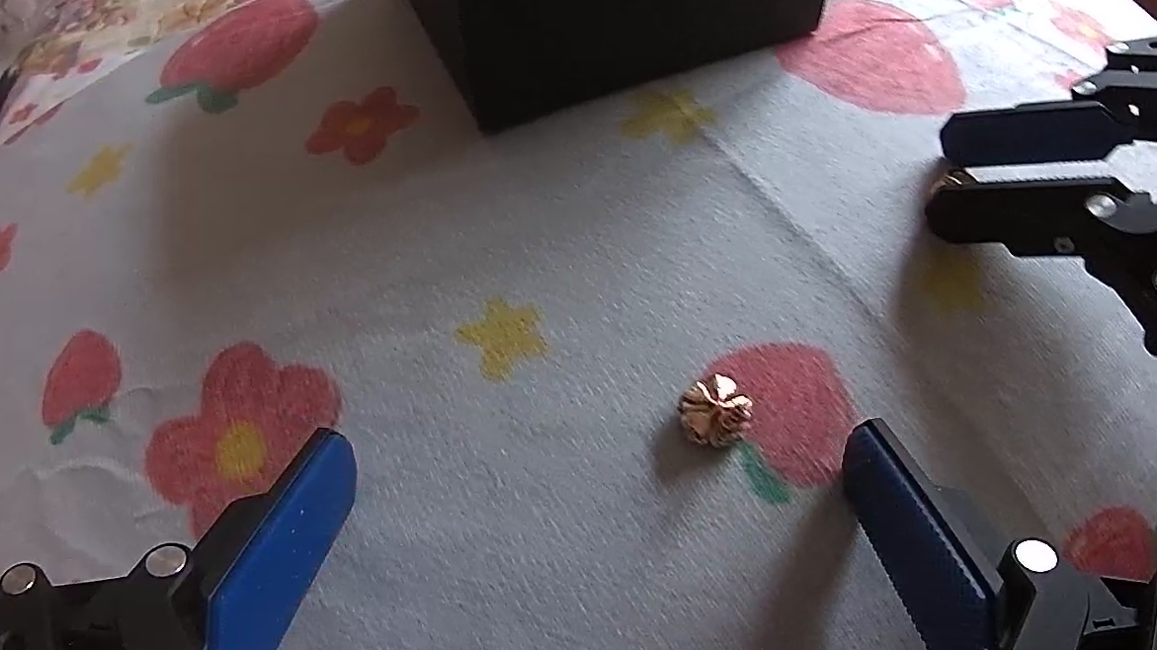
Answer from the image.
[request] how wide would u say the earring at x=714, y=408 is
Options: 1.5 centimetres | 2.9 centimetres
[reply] 1.5 centimetres
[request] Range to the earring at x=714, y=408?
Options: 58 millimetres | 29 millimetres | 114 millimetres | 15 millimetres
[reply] 114 millimetres
